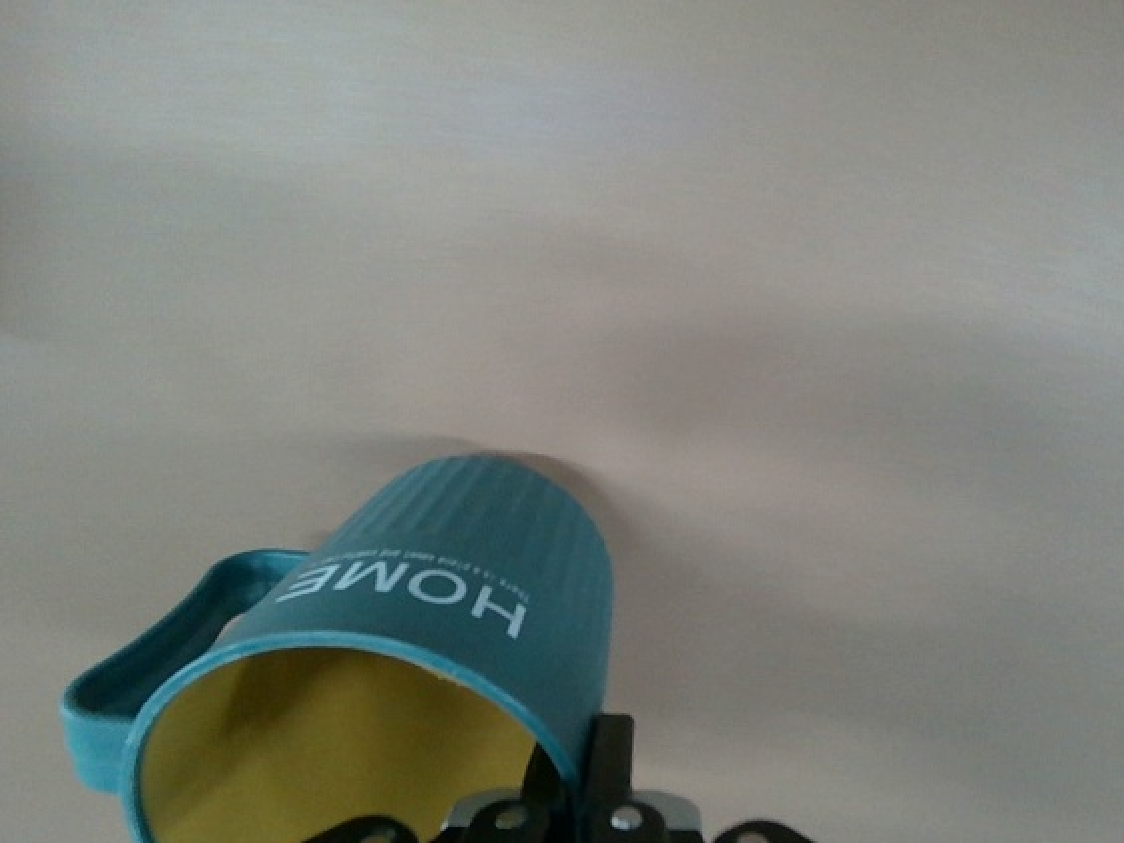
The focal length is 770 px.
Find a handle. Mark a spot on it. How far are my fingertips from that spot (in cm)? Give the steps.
Where the fingertips would meet: at (591, 762), depth ≈ 16.4 cm
Handle: at (104, 698), depth ≈ 17.3 cm
Forward = object depth - fingertip depth = 17.3 - 16.4 = 0.9 cm
Right of the fingertips ≈ -11.1 cm
Down from the fingertips ≈ -1.1 cm
Distance = √(forward² + right² + down²) = √(0.9² + (-11.1)² + (-1.1)²) = 11.2 cm
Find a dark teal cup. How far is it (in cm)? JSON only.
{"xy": [383, 672], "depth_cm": 21.5}
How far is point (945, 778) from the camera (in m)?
0.24
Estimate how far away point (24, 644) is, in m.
0.24
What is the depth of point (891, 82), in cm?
18.6
